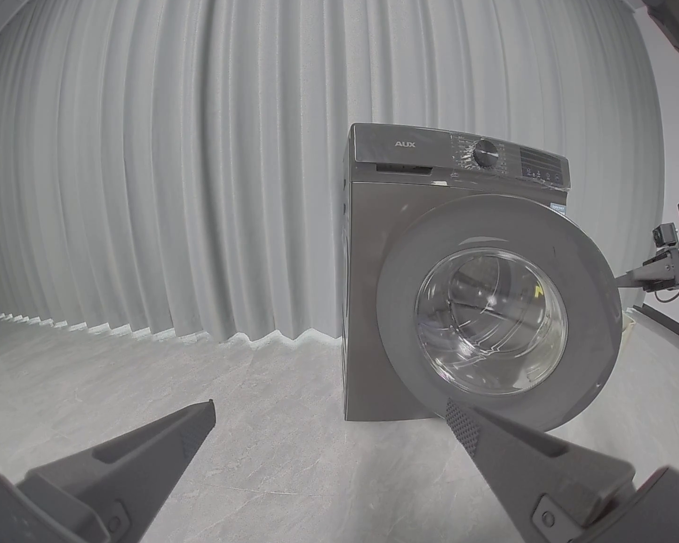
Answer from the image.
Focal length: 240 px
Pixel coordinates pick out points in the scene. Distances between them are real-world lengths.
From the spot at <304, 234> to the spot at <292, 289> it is 26 cm.
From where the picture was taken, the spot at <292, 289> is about 111 cm away.
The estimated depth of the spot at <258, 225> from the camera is 105 cm.
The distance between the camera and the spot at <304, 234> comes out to 107 cm.
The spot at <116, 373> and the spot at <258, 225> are 97 cm apart.
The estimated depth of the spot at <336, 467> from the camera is 57 cm.
